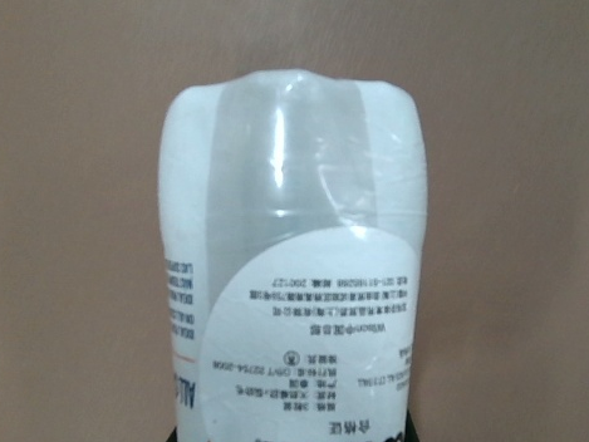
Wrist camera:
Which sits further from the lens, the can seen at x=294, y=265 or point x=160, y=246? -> Point x=160, y=246.
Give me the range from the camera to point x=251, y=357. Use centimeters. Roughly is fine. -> Around 11 cm.
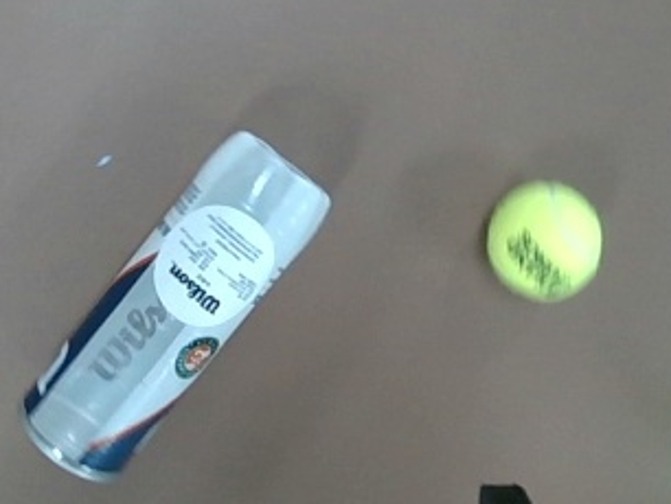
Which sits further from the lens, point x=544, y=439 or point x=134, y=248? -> Point x=544, y=439.
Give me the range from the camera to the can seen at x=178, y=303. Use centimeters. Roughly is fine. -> Around 47 cm.
